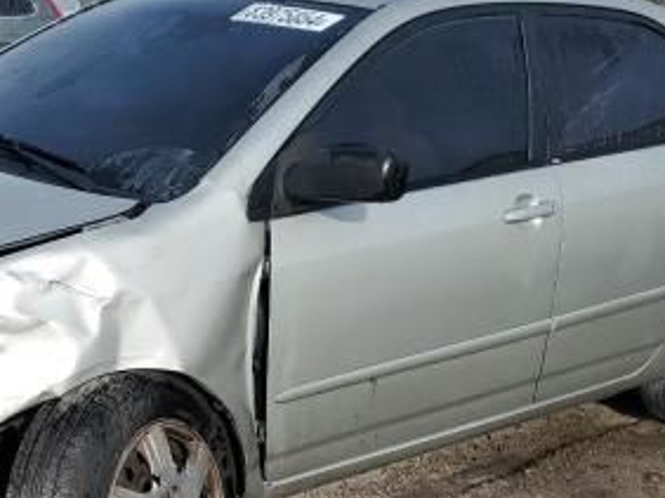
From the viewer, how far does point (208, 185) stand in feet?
10.5

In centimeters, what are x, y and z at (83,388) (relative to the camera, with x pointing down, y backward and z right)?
(31, -291, -56)

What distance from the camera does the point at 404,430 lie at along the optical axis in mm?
3739

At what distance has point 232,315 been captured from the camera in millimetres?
3176

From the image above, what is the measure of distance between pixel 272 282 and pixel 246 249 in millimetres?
109

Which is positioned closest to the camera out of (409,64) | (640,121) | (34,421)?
(34,421)

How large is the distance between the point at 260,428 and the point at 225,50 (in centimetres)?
109

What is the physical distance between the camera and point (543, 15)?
4.23 meters

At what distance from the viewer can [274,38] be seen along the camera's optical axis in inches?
146

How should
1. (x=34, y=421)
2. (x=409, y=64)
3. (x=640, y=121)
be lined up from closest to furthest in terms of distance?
(x=34, y=421), (x=409, y=64), (x=640, y=121)

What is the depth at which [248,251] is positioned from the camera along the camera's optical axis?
320 cm

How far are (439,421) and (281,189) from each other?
959 mm

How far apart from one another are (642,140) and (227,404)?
6.26ft

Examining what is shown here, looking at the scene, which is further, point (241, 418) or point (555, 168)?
point (555, 168)

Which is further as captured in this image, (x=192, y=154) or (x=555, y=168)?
(x=555, y=168)

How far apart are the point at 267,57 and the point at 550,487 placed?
1824mm

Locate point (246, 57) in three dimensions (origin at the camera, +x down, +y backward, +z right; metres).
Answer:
(-0.53, -3.65, -0.24)

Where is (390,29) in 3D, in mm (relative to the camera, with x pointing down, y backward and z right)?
(-603, -3701, 155)

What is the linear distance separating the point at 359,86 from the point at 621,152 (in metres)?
1.13

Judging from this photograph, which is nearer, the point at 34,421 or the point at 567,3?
the point at 34,421

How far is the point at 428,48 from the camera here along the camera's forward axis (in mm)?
3810

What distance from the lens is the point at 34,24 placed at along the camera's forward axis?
7.45 meters

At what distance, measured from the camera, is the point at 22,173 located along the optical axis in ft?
11.1
